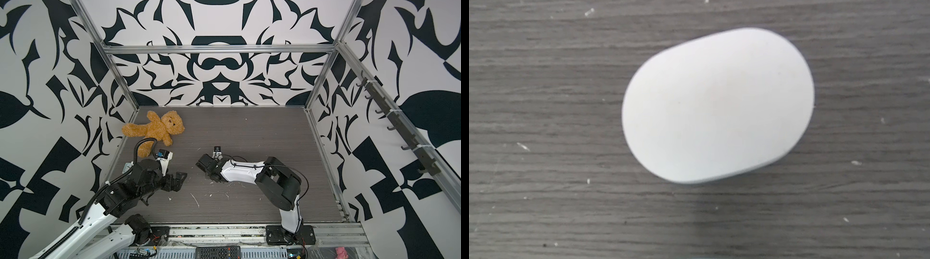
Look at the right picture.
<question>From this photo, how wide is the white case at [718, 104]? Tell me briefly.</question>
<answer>Just about 4.1 cm.</answer>
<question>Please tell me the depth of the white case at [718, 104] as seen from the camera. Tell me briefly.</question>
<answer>Estimated at 9.5 cm.</answer>
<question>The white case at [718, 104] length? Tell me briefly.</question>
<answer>I'd guess 5.9 cm.</answer>
